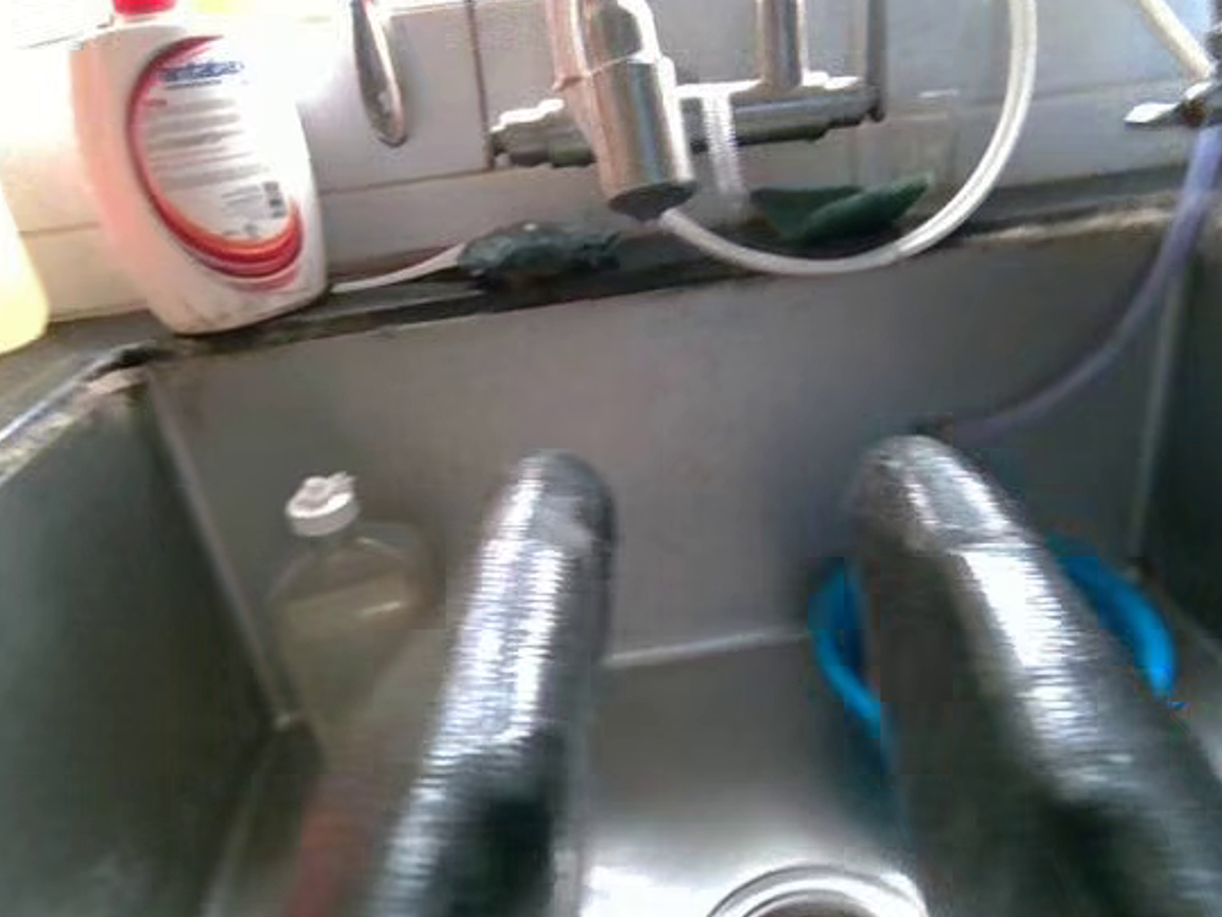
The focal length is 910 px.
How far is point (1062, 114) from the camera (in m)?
0.478
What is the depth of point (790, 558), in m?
0.505
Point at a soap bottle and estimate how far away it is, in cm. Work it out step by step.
Position in the image: (193, 148)
Opposite edges: (81, 145), (271, 86)
Apparent size = √((271 - 81)² + (145 - 86)²) = 199 px
Physical size ≈ 8.3 cm
Distance from the camera = focal length · physical size / apparent size = 910 · 8.3 / 199 = 38.0 cm
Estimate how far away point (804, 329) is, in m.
0.452
